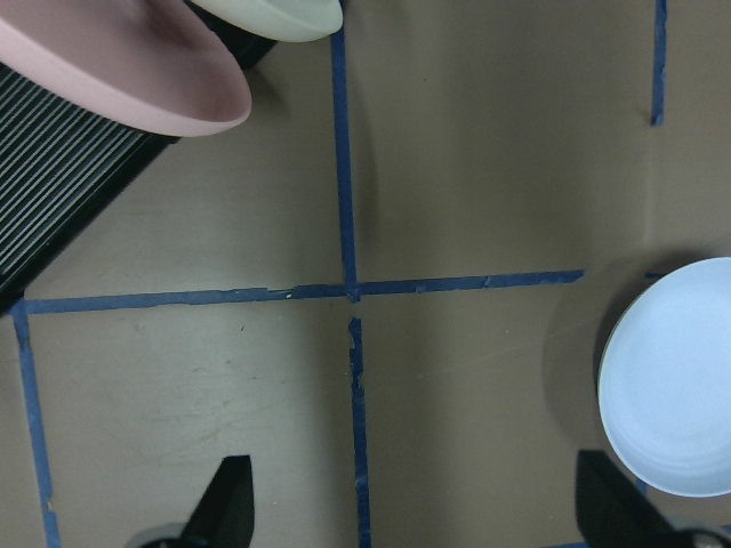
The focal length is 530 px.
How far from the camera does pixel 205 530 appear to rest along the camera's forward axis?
0.11 m

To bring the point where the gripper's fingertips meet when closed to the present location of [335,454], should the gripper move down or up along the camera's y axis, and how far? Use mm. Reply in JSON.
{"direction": "down", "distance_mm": 85}

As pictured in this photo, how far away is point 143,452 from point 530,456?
1.017 ft

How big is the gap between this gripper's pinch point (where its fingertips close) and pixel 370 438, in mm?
274

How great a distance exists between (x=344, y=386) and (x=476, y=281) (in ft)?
0.43

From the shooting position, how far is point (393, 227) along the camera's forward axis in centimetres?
40.1

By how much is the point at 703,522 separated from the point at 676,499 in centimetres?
3.6

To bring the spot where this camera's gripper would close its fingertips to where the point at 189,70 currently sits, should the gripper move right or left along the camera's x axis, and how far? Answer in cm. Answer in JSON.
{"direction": "left", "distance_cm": 11.2}

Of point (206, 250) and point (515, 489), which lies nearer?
point (206, 250)

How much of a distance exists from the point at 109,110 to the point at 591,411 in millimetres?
411

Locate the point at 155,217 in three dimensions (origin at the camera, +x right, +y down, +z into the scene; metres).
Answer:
(-0.153, -0.042, 0.381)

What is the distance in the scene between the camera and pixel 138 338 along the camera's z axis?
39.2 centimetres

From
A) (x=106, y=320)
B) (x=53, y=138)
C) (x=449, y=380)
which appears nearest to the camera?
(x=53, y=138)

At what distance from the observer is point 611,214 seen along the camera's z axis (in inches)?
16.46

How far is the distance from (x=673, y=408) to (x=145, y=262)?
440 mm

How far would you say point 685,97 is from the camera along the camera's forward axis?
41.1cm

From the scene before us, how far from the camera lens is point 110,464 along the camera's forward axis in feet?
1.33

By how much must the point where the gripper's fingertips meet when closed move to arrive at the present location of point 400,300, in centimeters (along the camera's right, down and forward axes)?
(1.2, -3.8, 25.0)

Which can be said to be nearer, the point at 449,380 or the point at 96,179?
the point at 96,179

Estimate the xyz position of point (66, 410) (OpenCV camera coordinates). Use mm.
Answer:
(-225, 100, 395)

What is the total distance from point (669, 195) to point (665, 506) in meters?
0.27

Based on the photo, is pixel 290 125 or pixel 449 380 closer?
pixel 290 125

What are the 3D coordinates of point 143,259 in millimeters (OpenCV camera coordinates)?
(-163, -12, 384)

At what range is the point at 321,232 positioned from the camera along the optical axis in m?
0.40

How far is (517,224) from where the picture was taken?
0.41 m

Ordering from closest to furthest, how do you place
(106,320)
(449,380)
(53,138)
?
1. (53,138)
2. (106,320)
3. (449,380)

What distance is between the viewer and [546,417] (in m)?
0.44
